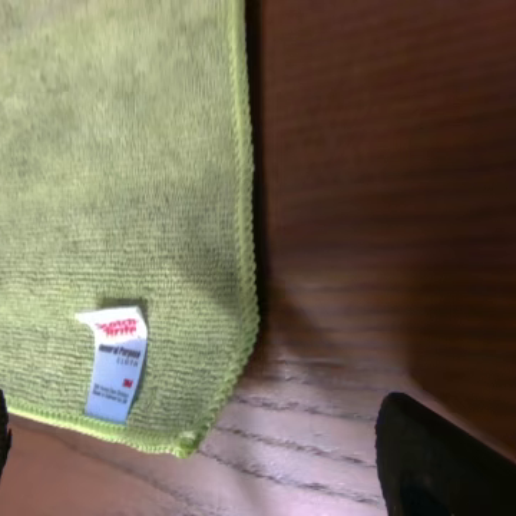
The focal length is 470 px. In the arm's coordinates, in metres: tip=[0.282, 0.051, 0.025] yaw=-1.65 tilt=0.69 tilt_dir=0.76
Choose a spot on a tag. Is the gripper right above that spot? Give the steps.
Tag: at (115, 323)
Where the gripper would land: (240, 397)
Offset right in the image ≈ -0.048 m
Offset up in the image ≈ 0.013 m
Image right, in the arm's axes = (cos(yaw), sin(yaw)) = (cos(-1.65), sin(-1.65)) = (-0.079, -0.997)
Image up, in the arm's axes = (-sin(yaw), cos(yaw)) = (0.997, -0.079)
Move = offset right * image right + offset up * image up = -0.048 * (-0.079, -0.997) + 0.013 * (0.997, -0.079) = (0.017, 0.047) m
New position = tip + move = (0.282, 0.051) + (0.017, 0.047) = (0.299, 0.098) m
Distance to move = sqrt(0.017^2 + 0.047^2) = 0.050 m
Lined up (within 0.02 m)? 0.050 >= 0.02, so no
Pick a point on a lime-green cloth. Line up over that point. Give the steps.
Lime-green cloth: at (13, 169)
Where the gripper would land: (240, 397)
Offset right in the image ≈ -0.099 m
Offset up in the image ≈ 0.067 m
Image right, in the arm's axes = (cos(yaw), sin(yaw)) = (cos(-1.65), sin(-1.65)) = (-0.079, -0.997)
Image up, in the arm's axes = (-sin(yaw), cos(yaw)) = (0.997, -0.079)
Move = offset right * image right + offset up * image up = -0.099 * (-0.079, -0.997) + 0.067 * (0.997, -0.079) = (0.075, 0.093) m
New position = tip + move = (0.282, 0.051) + (0.075, 0.093) = (0.357, 0.144) m
Distance to move = sqrt(0.075^2 + 0.093^2) = 0.119 m
Lined up already (within 0.02 m)? 0.119 >= 0.02, so no
